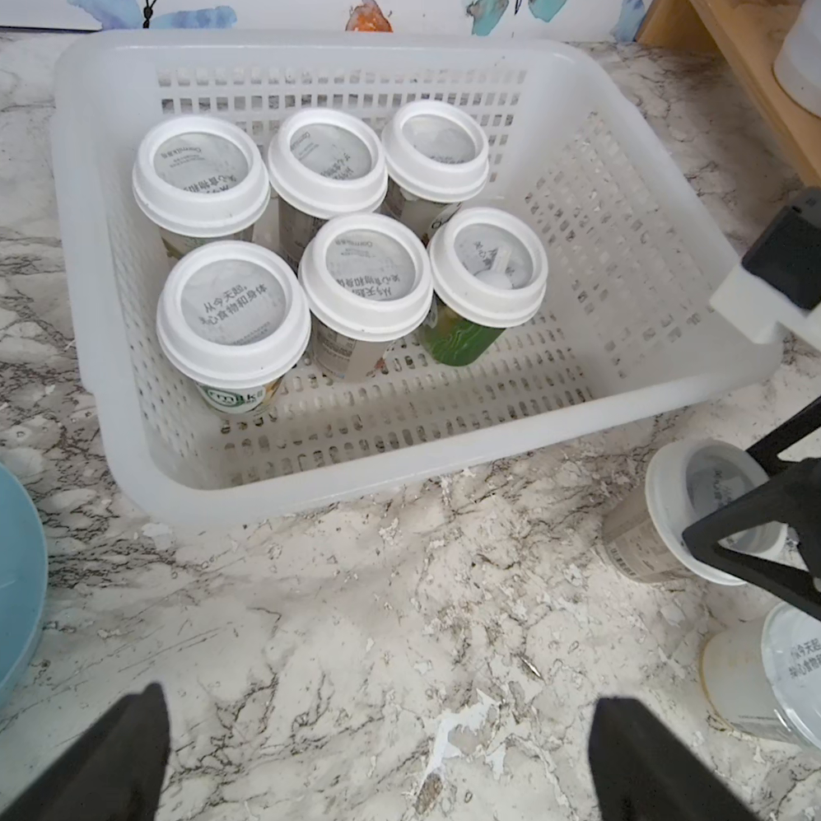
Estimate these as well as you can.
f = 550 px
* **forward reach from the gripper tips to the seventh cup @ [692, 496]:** 0.167 metres
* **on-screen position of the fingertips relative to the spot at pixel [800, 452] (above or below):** below
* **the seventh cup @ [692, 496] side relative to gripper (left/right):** right
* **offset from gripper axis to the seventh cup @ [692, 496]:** right 0.158 metres; down 0.074 metres
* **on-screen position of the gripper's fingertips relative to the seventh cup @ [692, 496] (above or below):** below
